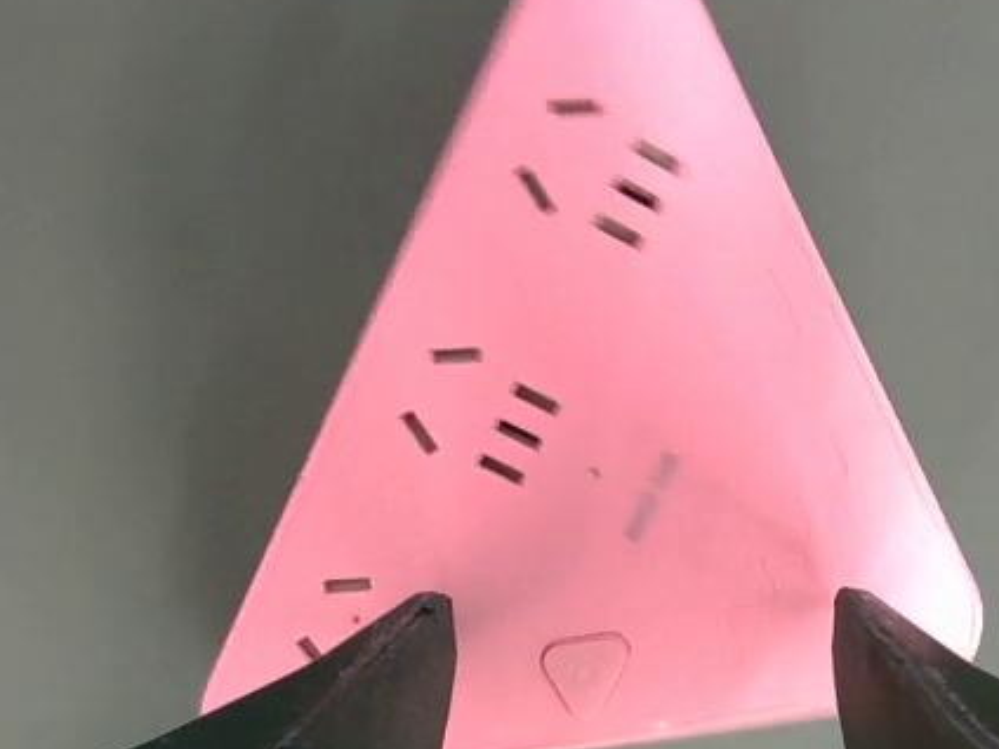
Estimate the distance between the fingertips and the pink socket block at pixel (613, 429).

about 1.2in

